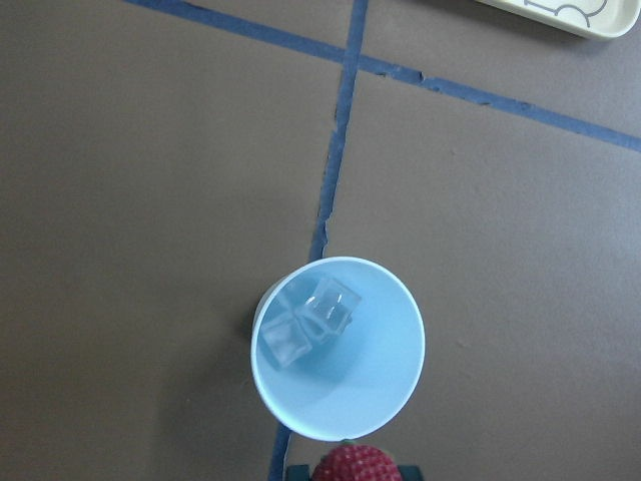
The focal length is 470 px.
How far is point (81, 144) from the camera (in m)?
0.251
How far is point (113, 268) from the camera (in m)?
0.253
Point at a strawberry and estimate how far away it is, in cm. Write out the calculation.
Location: (348, 461)
Edges: (321, 462), (394, 462)
Size in pixels = 394 − 321 = 73 px
Actual size ≈ 2.4 cm
Depth = focal length × actual size ÷ size in pixels = 470 × 2.4 ÷ 73 = 15.5 cm
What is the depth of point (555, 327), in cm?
32.4
